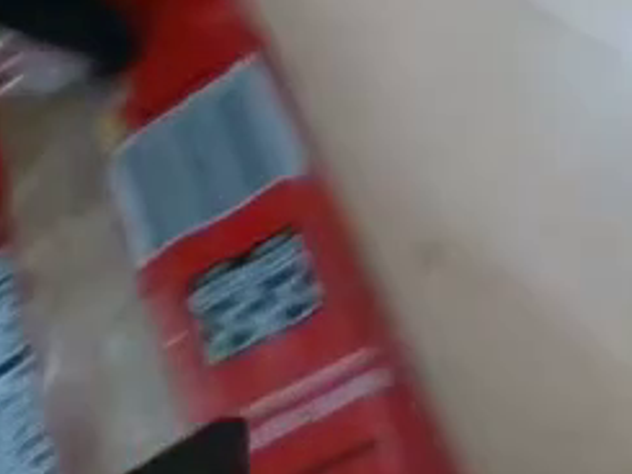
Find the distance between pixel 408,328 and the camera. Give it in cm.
14.9
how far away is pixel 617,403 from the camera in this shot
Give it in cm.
13.2
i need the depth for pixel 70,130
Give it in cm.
18.3
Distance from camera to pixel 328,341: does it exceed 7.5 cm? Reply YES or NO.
YES
